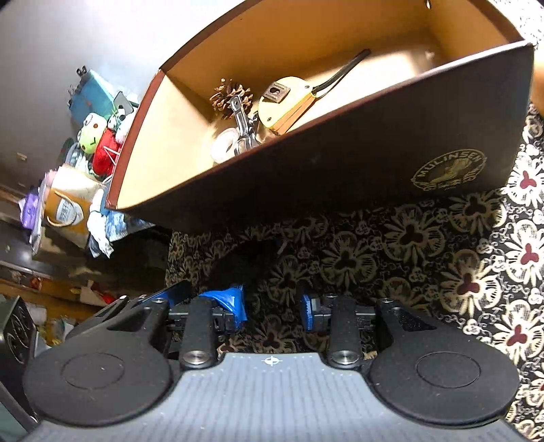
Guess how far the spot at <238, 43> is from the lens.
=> 22.3 cm
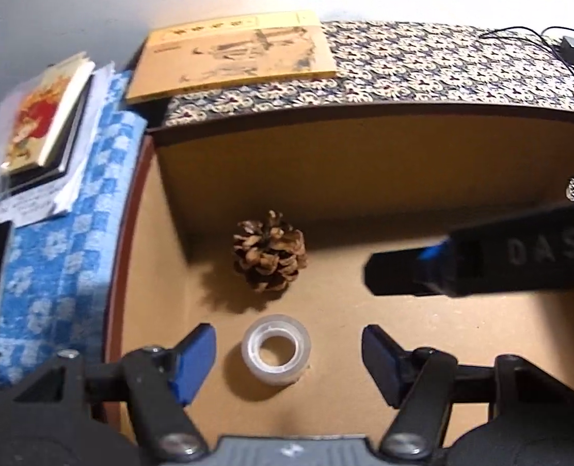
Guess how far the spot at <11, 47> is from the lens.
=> 43.8 cm
